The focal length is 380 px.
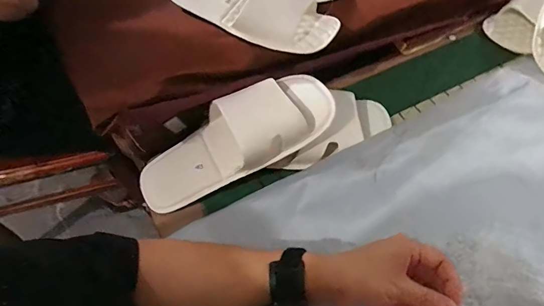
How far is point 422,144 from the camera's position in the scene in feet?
1.782

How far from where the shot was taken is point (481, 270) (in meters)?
0.448

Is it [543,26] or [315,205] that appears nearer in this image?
[315,205]

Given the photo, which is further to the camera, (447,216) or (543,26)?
(543,26)

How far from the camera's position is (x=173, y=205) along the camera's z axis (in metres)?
0.498

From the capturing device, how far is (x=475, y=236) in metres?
0.478

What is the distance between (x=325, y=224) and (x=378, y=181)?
95 millimetres

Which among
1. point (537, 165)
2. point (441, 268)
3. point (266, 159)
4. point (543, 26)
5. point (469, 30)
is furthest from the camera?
point (469, 30)

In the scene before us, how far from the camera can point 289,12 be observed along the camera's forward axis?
0.497m

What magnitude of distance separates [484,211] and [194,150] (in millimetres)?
390

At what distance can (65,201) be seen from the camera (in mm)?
1005

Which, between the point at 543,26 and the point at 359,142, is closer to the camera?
the point at 359,142

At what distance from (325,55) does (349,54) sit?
0.061 m

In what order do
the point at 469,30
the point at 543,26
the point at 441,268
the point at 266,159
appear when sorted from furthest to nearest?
the point at 469,30 → the point at 543,26 → the point at 266,159 → the point at 441,268

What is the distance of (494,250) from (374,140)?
19.8 centimetres

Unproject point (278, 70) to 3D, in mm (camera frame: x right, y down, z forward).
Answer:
(9, -112, 526)

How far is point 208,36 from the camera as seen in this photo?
52.6 cm

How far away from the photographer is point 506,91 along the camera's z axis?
613 millimetres

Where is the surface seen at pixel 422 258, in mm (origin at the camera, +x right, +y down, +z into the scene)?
(150, 105, 383)

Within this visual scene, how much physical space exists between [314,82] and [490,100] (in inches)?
11.53

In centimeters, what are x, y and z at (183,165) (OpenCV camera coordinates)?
(-11.8, 1.7, 51.2)

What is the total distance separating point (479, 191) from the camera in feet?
1.696

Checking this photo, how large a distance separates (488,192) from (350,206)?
0.189 meters
